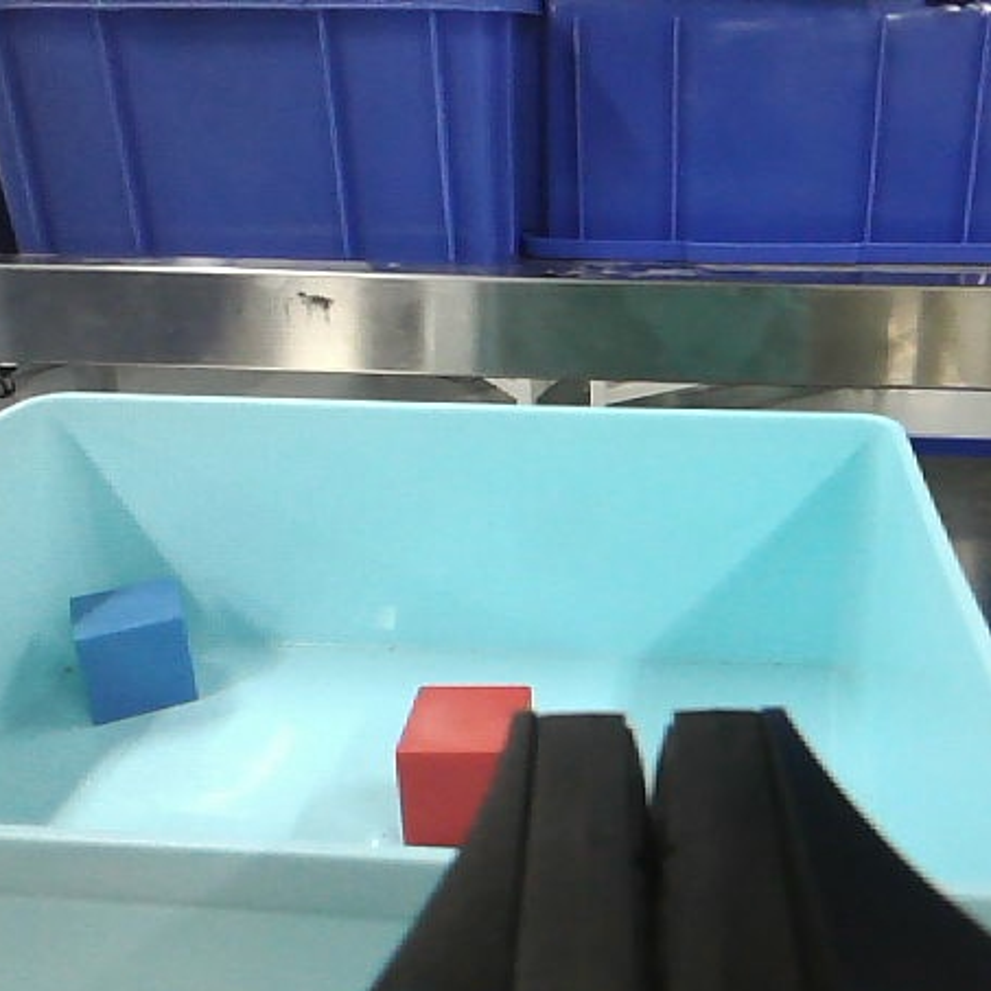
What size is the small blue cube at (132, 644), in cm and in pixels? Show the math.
Actual span ≈ 4.6 cm
Opposite edges: (121, 587), (147, 712)
Span in the image = sqrt((147 - 121)^2 + (712 - 587)^2) = 128 px
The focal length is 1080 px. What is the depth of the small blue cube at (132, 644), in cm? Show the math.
Distance = focal length * actual span / span in the image = 1080 * 4.6 / 128 = 38.8 cm
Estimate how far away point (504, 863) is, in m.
0.089
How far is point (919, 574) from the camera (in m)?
0.300
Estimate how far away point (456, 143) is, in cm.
65.5
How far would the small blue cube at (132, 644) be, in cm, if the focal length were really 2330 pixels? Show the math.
Distance = focal length * actual span / span in the image = 2330 * 4.6 / 128 = 83.7 cm
